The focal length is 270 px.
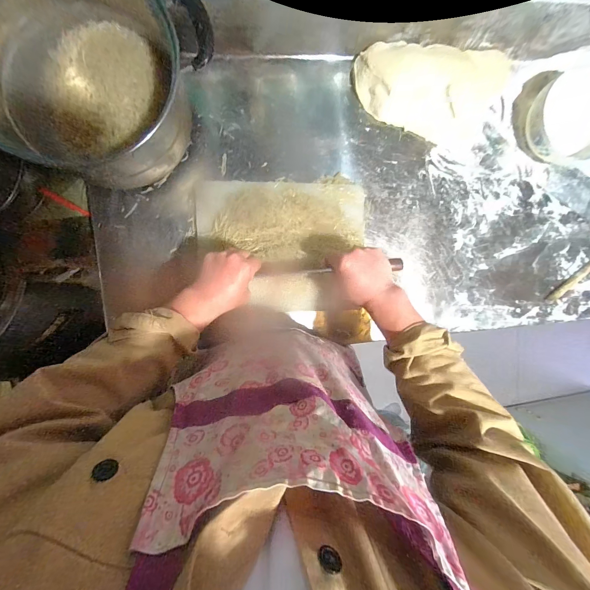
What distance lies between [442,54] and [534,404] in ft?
5.85

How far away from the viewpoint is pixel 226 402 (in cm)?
28.2

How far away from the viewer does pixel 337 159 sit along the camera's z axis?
584 millimetres

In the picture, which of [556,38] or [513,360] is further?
[513,360]

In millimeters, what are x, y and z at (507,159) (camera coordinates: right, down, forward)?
(487, -310, 630)

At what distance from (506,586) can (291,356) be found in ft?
0.83

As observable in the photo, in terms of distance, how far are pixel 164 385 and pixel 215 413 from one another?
120mm

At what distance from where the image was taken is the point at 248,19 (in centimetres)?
53.5

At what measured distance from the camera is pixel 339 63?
59.9 centimetres

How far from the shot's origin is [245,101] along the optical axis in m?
0.56

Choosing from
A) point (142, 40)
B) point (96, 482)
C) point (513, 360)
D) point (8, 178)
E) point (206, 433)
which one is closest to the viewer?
point (96, 482)

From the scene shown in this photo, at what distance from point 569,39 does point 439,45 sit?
28.0cm

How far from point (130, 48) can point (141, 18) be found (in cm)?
4.8

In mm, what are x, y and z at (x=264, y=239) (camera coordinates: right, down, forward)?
(-61, -112, 549)

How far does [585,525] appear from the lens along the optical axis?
0.749 feet

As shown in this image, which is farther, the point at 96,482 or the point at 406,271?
the point at 406,271

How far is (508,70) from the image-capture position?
1.991 feet

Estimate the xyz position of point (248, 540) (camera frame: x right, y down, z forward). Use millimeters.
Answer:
(-28, 150, 167)

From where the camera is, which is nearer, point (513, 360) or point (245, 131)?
point (245, 131)

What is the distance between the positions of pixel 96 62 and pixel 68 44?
2.03 inches

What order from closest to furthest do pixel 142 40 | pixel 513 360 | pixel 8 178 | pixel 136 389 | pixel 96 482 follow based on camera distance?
pixel 96 482, pixel 136 389, pixel 142 40, pixel 8 178, pixel 513 360

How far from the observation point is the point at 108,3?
1.471 ft

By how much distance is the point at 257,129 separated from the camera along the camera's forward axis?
22.50 inches
